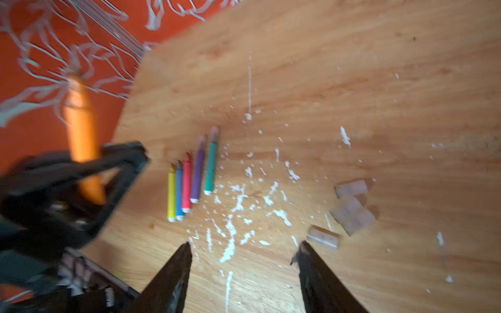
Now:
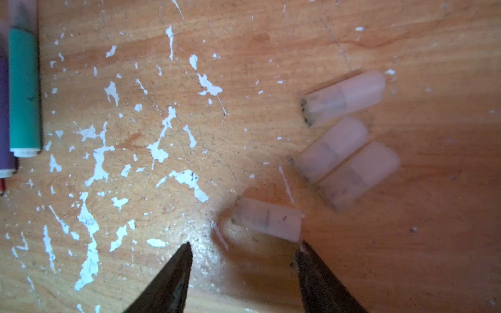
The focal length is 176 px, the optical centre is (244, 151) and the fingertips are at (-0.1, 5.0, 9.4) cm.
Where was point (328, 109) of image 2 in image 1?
[345, 192]
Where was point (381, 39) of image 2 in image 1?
[369, 166]
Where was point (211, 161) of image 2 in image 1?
[293, 207]
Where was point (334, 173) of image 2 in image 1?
[349, 220]
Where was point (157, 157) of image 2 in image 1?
[268, 203]
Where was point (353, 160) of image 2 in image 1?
[357, 216]
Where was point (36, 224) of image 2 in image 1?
[204, 227]
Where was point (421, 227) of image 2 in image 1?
[391, 250]
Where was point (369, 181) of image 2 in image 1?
[365, 225]
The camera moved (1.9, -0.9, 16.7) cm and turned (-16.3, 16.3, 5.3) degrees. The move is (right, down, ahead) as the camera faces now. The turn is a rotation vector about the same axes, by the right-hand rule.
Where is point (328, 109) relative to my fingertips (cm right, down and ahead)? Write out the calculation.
In image 1: (345, 192)
Lens distortion: small
Without the rotation = (345, 192) rotated by (16.3, -16.3, -5.3) degrees = (286, 133)
Shift in x = 286 − 328 = -42 px
Pixels from centre = 286 − 244 = 42 px
Depth = (focal length × move right − pixels from centre × move ahead) ÷ shift = (176 × 1.9 − 42 × 16.7) ÷ (-42) = (334.4 − 701.4) ÷ (-42) = -367 ÷ (-42) = 8.7 cm
Right of the camera = (x − centre x) × depth ÷ focal length = (328 − 244) × 8.7 ÷ 176 = 4.2 cm
Down from the camera = (y − centre y) × depth ÷ focal length = (109 − 151) × 8.7 ÷ 176 = -2.1 cm
Offset = (right, down, depth) − fingertips = (4.2, -2.1, 8.7) − (-0.1, 5.0, 9.4) = (4.3, -7.1, -0.7) cm
Would closing now pinch that exact spot? no
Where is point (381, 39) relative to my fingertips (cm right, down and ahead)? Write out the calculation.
In image 1: (369, 166)
Lens distortion: small
Without the rotation = (369, 166) rotated by (16.3, -16.3, -5.3) degrees = (305, 108)
Shift in x = 305 − 381 = -76 px
Pixels from centre = 305 − 244 = 61 px
Depth = (focal length × move right − pixels from centre × move ahead) ÷ shift = (176 × 1.9 − 61 × 16.7) ÷ (-76) = (334.4 − 1018.7) ÷ (-76) = -684.3 ÷ (-76) = 9.0 cm
Right of the camera ≈ 7.0 cm
Down from the camera ≈ -5.4 cm
Offset = (right, down, depth) − fingertips = (7.0, -5.4, 9.0) − (-0.1, 5.0, 9.4) = (7.1, -10.4, -0.4) cm
Would closing now pinch that exact spot? no
